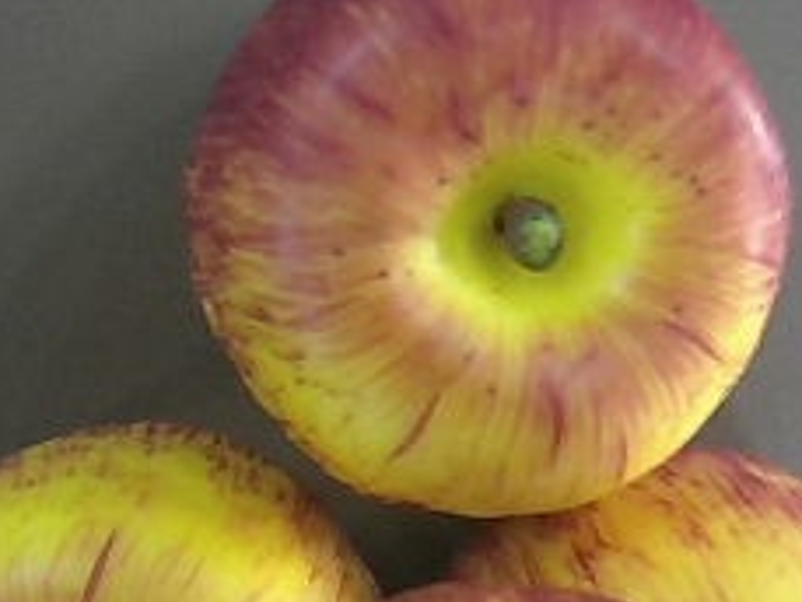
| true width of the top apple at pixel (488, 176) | 7 centimeters. |
